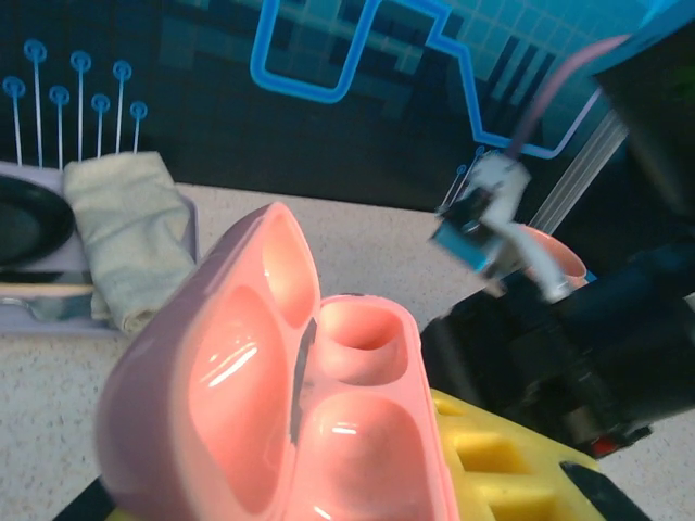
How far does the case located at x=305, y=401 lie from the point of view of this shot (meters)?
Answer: 0.062
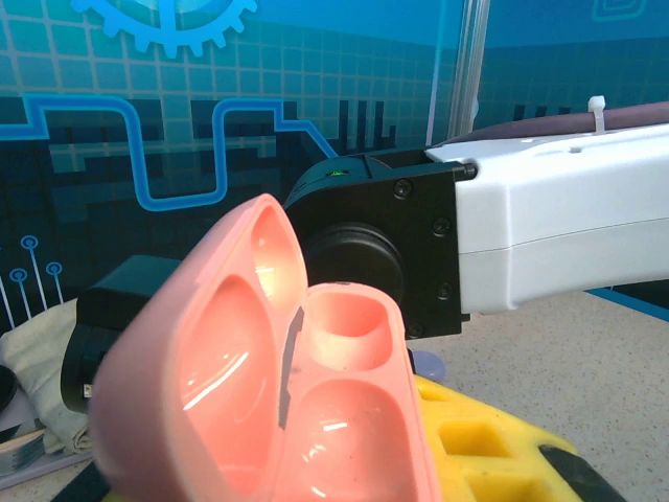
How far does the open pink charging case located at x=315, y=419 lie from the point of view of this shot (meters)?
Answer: 0.059
